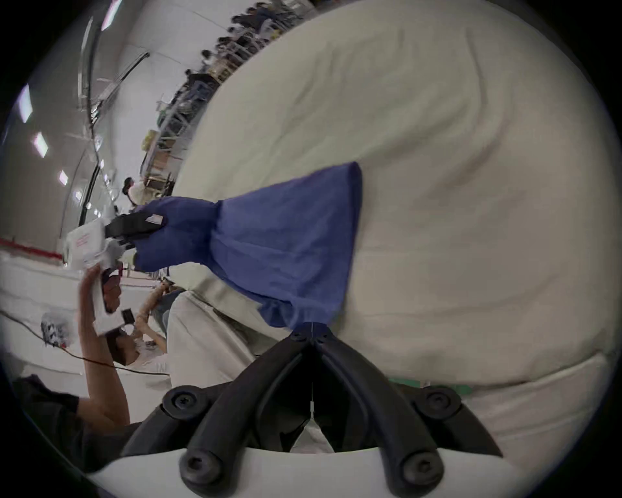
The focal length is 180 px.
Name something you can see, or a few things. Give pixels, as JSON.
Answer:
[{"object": "cable", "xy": [96, 362]}]

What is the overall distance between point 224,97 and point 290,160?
89.0 cm

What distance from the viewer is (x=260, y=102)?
40.1 centimetres

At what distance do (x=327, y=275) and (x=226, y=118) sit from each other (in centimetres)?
71.5

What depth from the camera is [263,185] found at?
322mm

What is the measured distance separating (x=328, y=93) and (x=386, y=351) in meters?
0.412

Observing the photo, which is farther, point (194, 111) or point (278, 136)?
point (194, 111)

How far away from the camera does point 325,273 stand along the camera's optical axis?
0.721 ft

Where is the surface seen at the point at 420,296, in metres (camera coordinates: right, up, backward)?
(0.108, -0.047, -0.158)

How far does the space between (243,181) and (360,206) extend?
0.916 feet

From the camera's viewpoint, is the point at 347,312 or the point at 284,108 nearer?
the point at 347,312

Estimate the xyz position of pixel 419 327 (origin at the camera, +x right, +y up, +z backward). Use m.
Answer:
(0.109, -0.078, -0.155)

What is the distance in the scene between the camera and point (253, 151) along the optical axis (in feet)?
1.195

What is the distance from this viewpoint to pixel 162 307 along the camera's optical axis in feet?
2.710

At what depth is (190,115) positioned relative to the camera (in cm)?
484.3

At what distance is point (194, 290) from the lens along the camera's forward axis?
0.448 meters

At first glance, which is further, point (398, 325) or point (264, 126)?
point (264, 126)

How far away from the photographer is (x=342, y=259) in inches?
8.37
